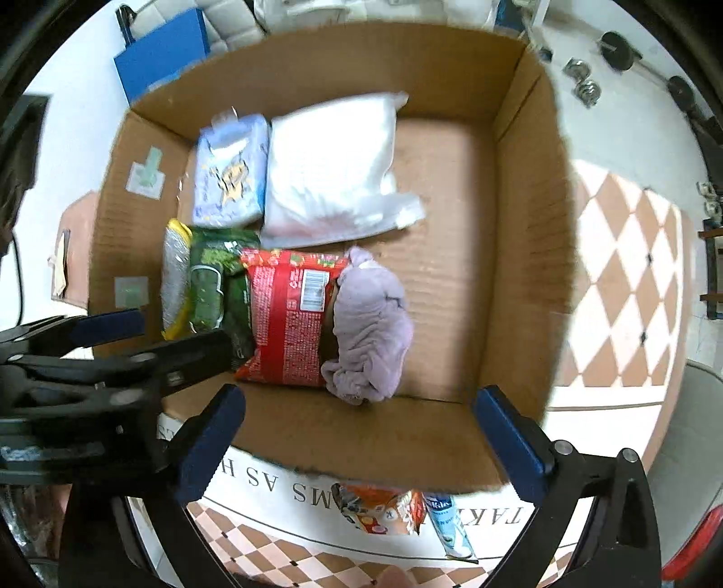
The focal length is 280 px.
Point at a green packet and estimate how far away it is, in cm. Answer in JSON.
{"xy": [213, 290], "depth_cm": 18.7}
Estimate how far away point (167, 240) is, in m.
0.202
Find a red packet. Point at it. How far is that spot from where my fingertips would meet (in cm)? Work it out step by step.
Where the fingertips would meet: pixel (366, 382), depth ≈ 12.9 cm
Red packet: pixel (289, 321), depth ≈ 18.8 cm
Forward = object depth - fingertip depth = 18.8 - 12.9 = 5.9 cm
Right of the fingertips ≈ -5.2 cm
Down from the fingertips ≈ -2.6 cm
Total distance = √(forward² + right² + down²) = √(5.9² + (-5.2)² + (-2.6)²) = 8.3 cm
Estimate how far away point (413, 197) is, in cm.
16.9
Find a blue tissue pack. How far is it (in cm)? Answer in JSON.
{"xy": [231, 172], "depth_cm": 18.4}
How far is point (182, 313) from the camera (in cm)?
20.3
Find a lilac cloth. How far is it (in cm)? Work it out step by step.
Pixel: (371, 326)
Opposite edges: (333, 322), (412, 337)
Span in pixels = √((412 - 333)² + (337 - 322)²) = 80 px
Physical span ≈ 5.1 cm
Distance from the camera = focal length × physical span / span in pixels = 280 × 5.1 / 80 = 17.9 cm
